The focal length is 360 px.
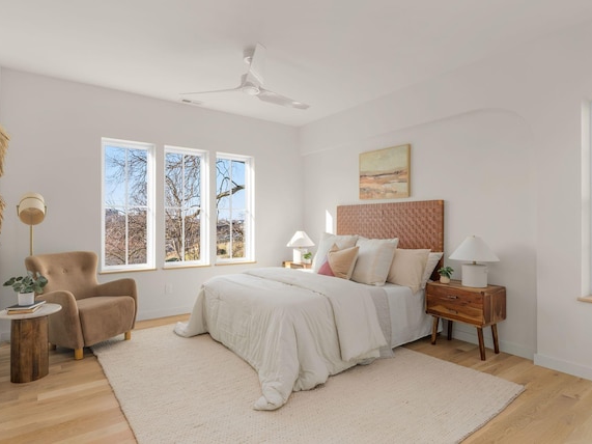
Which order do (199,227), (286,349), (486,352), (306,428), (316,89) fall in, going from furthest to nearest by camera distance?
(199,227)
(316,89)
(486,352)
(286,349)
(306,428)

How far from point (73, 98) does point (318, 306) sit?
3579 millimetres

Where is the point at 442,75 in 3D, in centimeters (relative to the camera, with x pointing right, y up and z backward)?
(155, 155, -384)

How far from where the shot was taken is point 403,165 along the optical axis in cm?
438

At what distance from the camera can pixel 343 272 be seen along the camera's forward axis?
383 cm

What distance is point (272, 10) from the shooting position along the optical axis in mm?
2657

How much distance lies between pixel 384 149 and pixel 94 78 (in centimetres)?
345

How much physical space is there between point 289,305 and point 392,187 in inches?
93.2

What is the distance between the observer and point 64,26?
2.88 metres

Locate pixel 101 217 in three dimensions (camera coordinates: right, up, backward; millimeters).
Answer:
(-2289, 54, -4227)

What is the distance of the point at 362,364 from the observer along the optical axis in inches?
121

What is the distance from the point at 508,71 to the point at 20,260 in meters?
5.16

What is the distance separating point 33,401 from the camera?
2.47 m

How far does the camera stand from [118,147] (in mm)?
4521

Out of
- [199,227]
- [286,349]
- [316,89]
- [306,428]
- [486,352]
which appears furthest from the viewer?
[199,227]

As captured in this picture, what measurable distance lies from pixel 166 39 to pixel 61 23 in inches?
30.7

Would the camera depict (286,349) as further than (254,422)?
Yes

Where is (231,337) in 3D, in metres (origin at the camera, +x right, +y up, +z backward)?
(-0.60, -1.07, -3.35)

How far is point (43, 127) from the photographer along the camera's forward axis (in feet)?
12.7

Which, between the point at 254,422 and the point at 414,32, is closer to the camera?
the point at 254,422

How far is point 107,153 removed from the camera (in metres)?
4.45

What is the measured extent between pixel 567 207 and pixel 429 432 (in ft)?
7.00

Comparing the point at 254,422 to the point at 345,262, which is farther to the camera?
the point at 345,262
